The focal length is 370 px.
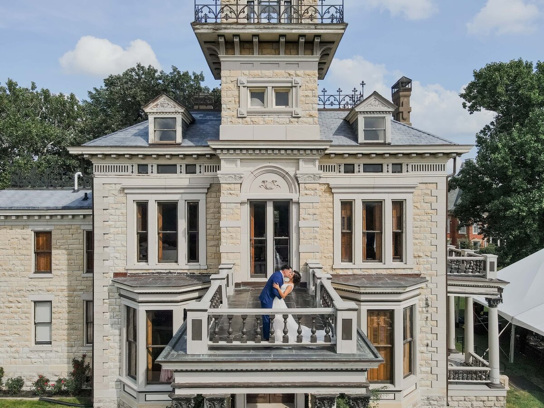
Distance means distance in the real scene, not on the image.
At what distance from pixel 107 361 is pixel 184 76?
3150cm

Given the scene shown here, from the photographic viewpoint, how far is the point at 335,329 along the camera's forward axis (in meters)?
7.62

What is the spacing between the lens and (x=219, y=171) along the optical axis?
1252 centimetres

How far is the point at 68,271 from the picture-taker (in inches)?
616

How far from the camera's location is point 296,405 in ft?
37.1

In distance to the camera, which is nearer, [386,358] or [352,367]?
[352,367]

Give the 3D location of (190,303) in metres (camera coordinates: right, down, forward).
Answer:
(-1.63, 2.00, 7.41)

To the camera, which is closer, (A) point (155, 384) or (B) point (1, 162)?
(A) point (155, 384)

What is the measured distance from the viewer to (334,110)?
16297 millimetres

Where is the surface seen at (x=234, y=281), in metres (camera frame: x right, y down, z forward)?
(-1.27, 2.62, 12.53)

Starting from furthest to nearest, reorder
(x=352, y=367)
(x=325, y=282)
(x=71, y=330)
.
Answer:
(x=71, y=330) → (x=325, y=282) → (x=352, y=367)

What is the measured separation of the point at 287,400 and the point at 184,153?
28.8 feet

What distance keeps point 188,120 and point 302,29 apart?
5601 mm

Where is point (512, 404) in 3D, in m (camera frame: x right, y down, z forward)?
(9.36, 7.80, 14.40)

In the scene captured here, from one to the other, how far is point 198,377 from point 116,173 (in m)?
8.57

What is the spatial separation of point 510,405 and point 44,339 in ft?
62.3

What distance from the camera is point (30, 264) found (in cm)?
1562

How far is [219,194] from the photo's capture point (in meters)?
13.4

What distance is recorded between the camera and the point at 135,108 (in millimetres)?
36438

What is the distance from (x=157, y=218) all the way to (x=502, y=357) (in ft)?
63.5

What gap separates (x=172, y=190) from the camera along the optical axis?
44.0ft

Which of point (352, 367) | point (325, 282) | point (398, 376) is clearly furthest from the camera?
point (398, 376)
